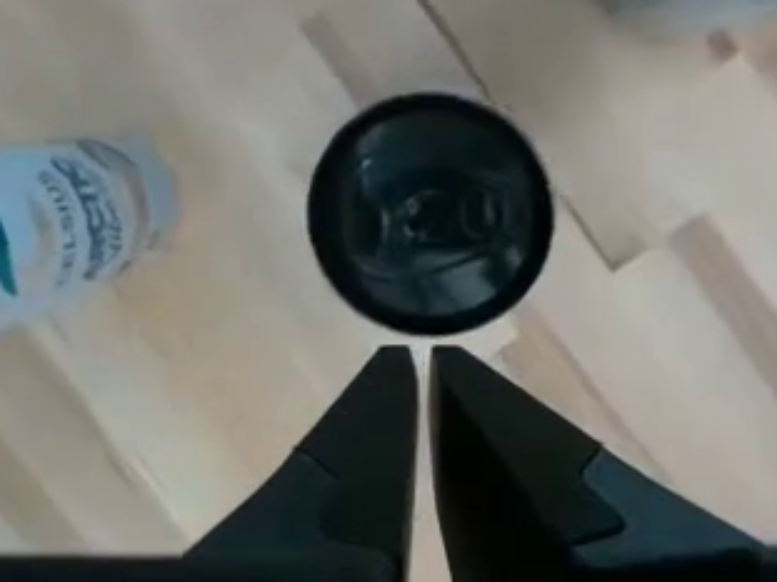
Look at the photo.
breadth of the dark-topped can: 54 mm
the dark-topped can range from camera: 180 mm
